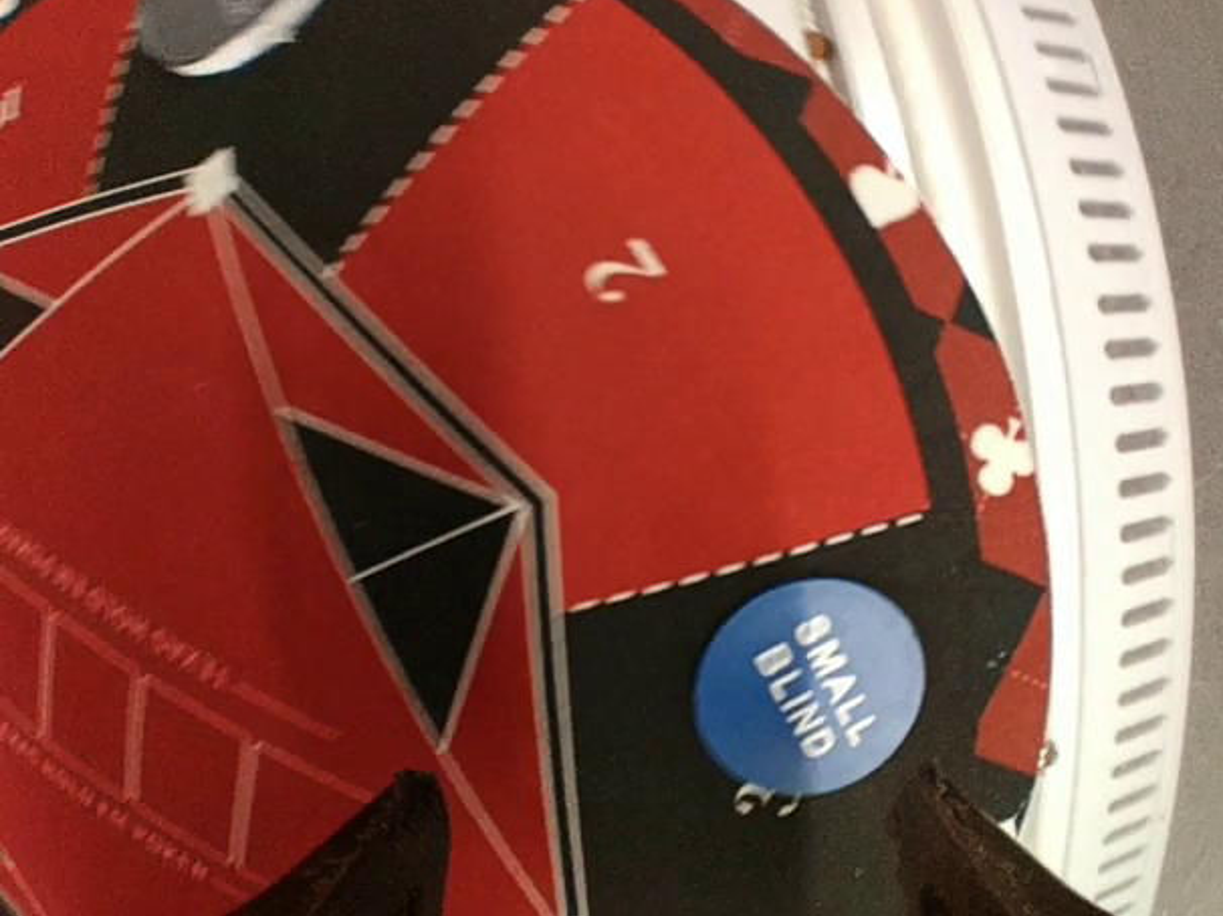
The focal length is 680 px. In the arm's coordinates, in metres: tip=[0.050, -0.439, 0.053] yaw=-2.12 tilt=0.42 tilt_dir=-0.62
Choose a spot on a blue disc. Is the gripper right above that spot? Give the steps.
Blue disc: at (810, 689)
Spot straight below the gripper: (667, 714)
Gap right in the picture ≈ 0.029 m
Gap up in the picture ≈ 0.007 m
Picture right, in the arm's axes = (cos(yaw), sin(yaw)) = (cos(-2.12), sin(-2.12)) = (-0.522, -0.853)
Picture up, in the arm's axes = (-sin(yaw), cos(yaw)) = (0.853, -0.522)
Move = gap right · picture right + gap up · picture up = 0.029 · (-0.522, -0.853) + 0.007 · (0.853, -0.522) = (-0.009, -0.028) m
Goal = tip + move = (0.050, -0.439) + (-0.009, -0.028) = (0.041, -0.467) m
Length of the move = √((-0.009)² + (-0.028)²) = 0.029 m
Lined up (within 0.02 m)? 0.029 ≥ 0.02, so no
